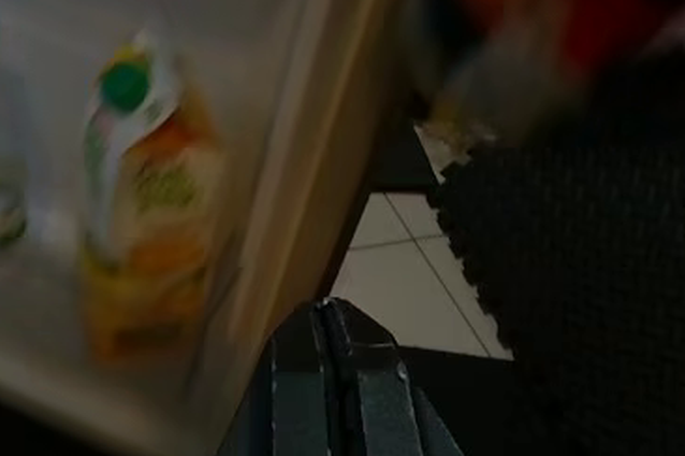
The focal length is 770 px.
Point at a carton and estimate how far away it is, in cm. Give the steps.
Position in the image: (148, 210)
Opposite edges: (87, 197), (223, 197)
Apparent size = 223 − 87 = 136 px
Real size ≈ 6.7 cm
Depth = focal length × real size ÷ apparent size = 770 × 6.7 ÷ 136 = 37.9 cm
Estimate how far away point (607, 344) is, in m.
0.966
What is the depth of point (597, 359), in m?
0.966
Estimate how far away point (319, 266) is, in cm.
42.0
